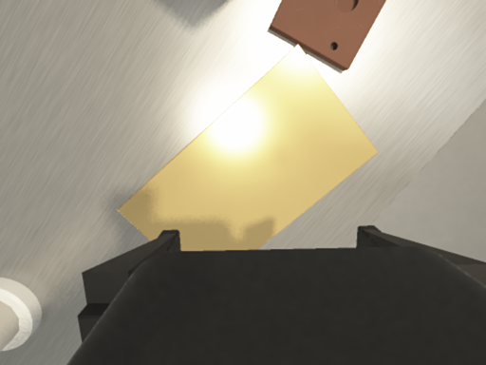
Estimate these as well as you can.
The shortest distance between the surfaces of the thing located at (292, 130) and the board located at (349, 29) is 2.0 cm.
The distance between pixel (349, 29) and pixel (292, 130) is 12.8 cm.
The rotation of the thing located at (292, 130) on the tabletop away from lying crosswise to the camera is 41 deg.
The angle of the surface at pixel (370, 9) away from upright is 90 deg.
